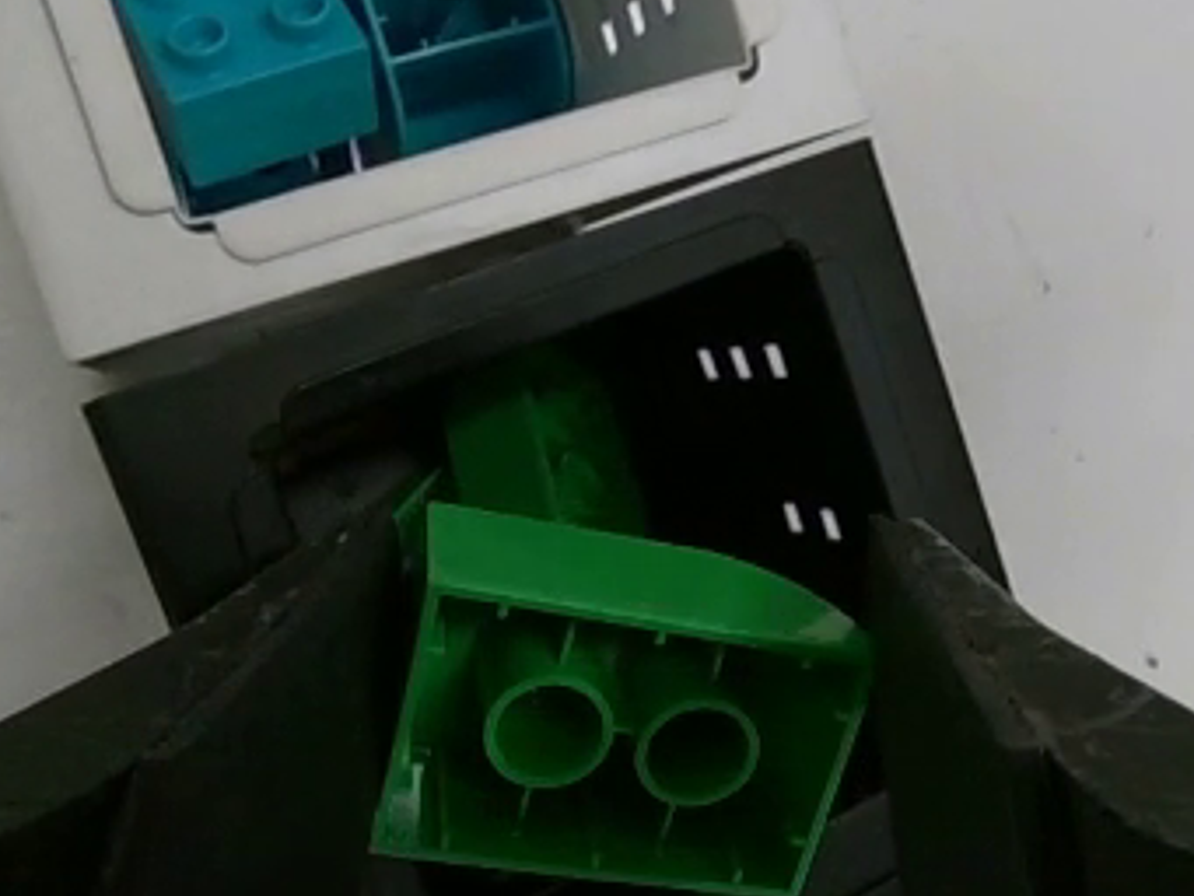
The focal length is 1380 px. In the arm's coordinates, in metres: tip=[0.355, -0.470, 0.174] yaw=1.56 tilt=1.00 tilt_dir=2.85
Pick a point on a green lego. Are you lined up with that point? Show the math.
Green lego: pixel (628, 708)
Spot straight below the gripper: (628, 546)
Gap right in the picture ≈ -0.005 m
Gap up in the picture ≈ -0.015 m
Picture right, in the arm's axes = (cos(yaw), sin(yaw)) = (cos(1.56), sin(1.56)) = (0.011, 1.000)
Picture up, in the arm's axes = (-sin(yaw), cos(yaw)) = (-1.000, 0.011)
Move = gap right × picture right + gap up × picture up = -0.005 × (0.011, 1.000) + (-0.015) × (-1.000, 0.011) = (0.015, -0.005) m
New position = tip + move = (0.355, -0.470) + (0.015, -0.005) = (0.370, -0.475) m
Distance to move = √(0.015² + (-0.005)²) = 0.016 m
Lined up (within 0.02 m)? 0.016 < 0.02, so yes
